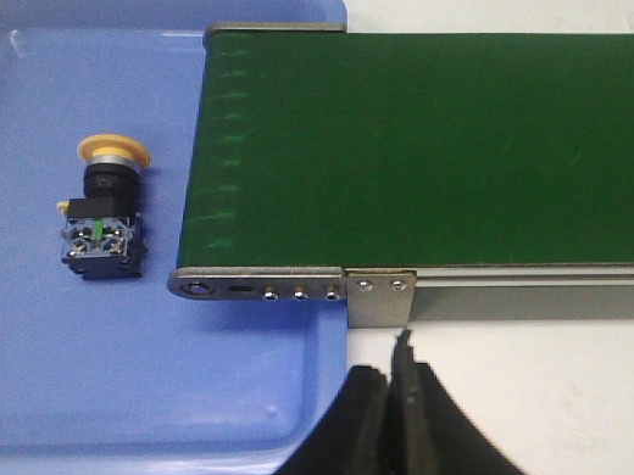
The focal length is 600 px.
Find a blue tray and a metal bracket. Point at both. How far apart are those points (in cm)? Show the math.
Blue tray: pixel (132, 384), depth ≈ 31.5 cm
Metal bracket: pixel (381, 295), depth ≈ 29.5 cm
Gap in the image plane ≈ 13.9 cm
Depth gap = 31.5 - 29.5 = 2.0 cm
Distance = √(gap in the image plane² + depth gap²) = √(13.9² + 2.0²) = 14.0 cm
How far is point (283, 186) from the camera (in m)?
0.29
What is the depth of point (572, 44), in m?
0.34
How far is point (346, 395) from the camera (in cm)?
10.3
